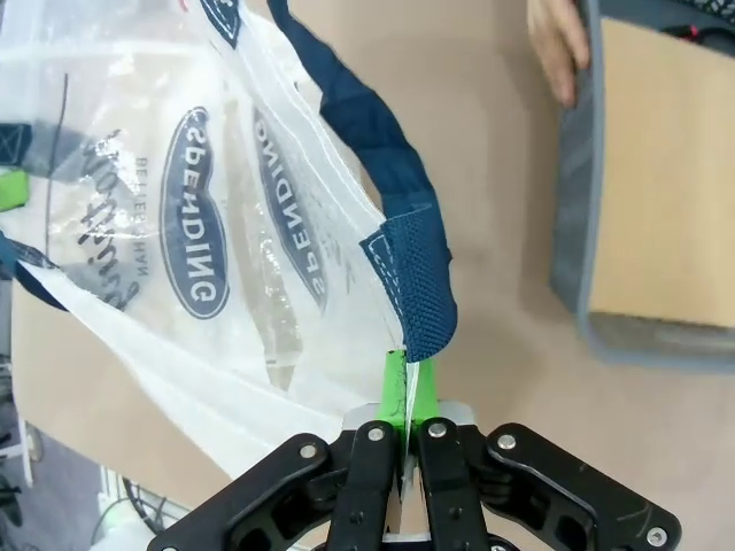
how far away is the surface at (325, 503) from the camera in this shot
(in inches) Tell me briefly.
Depth: 3.9 in.

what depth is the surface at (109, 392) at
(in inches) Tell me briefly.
Maybe 16.9 in.

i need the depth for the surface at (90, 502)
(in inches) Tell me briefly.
Depth: 62.1 in.

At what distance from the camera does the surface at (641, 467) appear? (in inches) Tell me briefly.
12.0 in.

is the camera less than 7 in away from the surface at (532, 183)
No.

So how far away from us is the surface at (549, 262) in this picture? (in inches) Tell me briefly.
Its depth is about 13.0 in.

